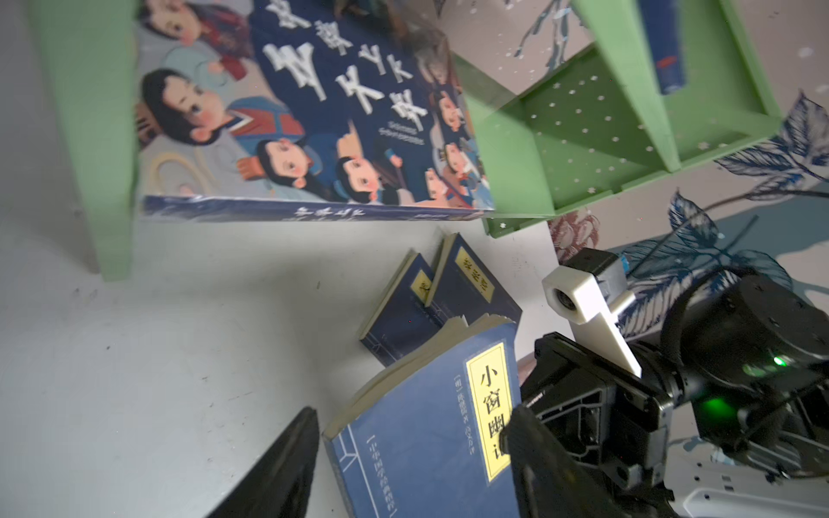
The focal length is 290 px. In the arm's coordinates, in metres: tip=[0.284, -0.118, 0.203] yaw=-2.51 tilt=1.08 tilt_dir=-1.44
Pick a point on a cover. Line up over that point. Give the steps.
Cover: at (419, 459)
Going straight down, the gripper lands at: (242, 407)
Gap right in the picture ≈ 0.061 m
Gap up in the picture ≈ -0.025 m
Picture right, in the arm's axes = (cos(yaw), sin(yaw)) = (cos(-2.51), sin(-2.51)) = (-0.807, -0.590)
Picture up, in the arm's axes = (-sin(yaw), cos(yaw)) = (0.590, -0.807)
Move = gap right * picture right + gap up * picture up = 0.061 * (-0.807, -0.590) + (-0.025) * (0.590, -0.807) = (-0.064, -0.016) m
Goal = tip + move = (0.284, -0.118) + (-0.064, -0.016) = (0.220, -0.134) m
Length of the move = sqrt((-0.064)^2 + (-0.016)^2) = 0.066 m
Lined up before the move (within 0.02 m)? 0.066 >= 0.02, so no
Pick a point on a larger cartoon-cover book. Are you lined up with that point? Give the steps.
Larger cartoon-cover book: at (303, 115)
Going straight down, the gripper lands at: (242, 407)
Gap right in the picture ≈ -0.038 m (measured parallel to the ground, though from here the point appears right of the landing spot)
Gap up in the picture ≈ 0.126 m
Picture right, in the arm's axes = (cos(yaw), sin(yaw)) = (cos(-2.51), sin(-2.51)) = (-0.807, -0.590)
Picture up, in the arm's axes = (-sin(yaw), cos(yaw)) = (0.590, -0.807)
Move = gap right * picture right + gap up * picture up = -0.038 * (-0.807, -0.590) + 0.126 * (0.590, -0.807) = (0.105, -0.079) m
Goal = tip + move = (0.284, -0.118) + (0.105, -0.079) = (0.389, -0.197) m
Length of the move = sqrt(0.105^2 + (-0.079)^2) = 0.131 m
Lined up (within 0.02 m)? 0.131 >= 0.02, so no
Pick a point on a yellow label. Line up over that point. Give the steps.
Yellow label: at (488, 365)
Going straight down, the gripper lands at: (242, 407)
Gap right in the picture ≈ 0.100 m
Gap up in the picture ≈ 0.022 m
Picture right, in the arm's axes = (cos(yaw), sin(yaw)) = (cos(-2.51), sin(-2.51)) = (-0.807, -0.590)
Picture up, in the arm's axes = (-sin(yaw), cos(yaw)) = (0.590, -0.807)
Move = gap right * picture right + gap up * picture up = 0.100 * (-0.807, -0.590) + 0.022 * (0.590, -0.807) = (-0.068, -0.077) m
Goal = tip + move = (0.284, -0.118) + (-0.068, -0.077) = (0.216, -0.195) m
Length of the move = sqrt((-0.068)^2 + (-0.077)^2) = 0.103 m
Lined up before the move (within 0.02 m)? 0.103 >= 0.02, so no
